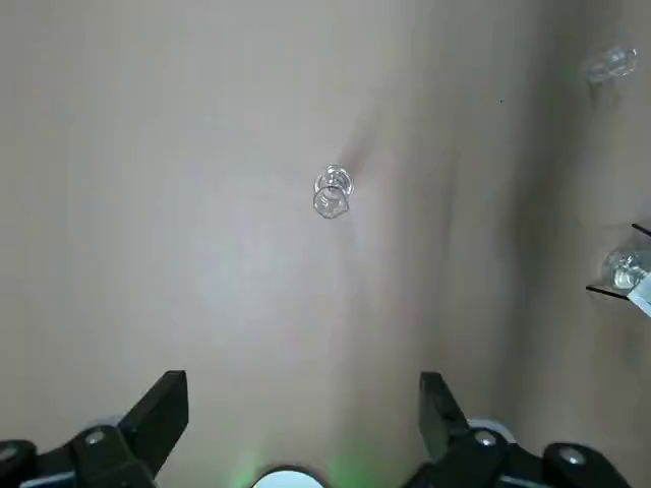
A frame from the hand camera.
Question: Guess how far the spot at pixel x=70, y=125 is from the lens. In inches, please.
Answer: 23.0 in.

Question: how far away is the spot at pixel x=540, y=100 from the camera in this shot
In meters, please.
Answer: 0.561 m.

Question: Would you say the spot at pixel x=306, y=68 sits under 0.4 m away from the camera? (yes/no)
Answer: No.

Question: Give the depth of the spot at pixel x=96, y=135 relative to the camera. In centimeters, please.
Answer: 58.6 cm.

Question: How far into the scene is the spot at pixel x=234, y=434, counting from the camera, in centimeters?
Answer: 69.5 cm.

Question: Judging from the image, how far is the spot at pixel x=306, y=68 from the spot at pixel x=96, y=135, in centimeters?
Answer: 32.9 cm.

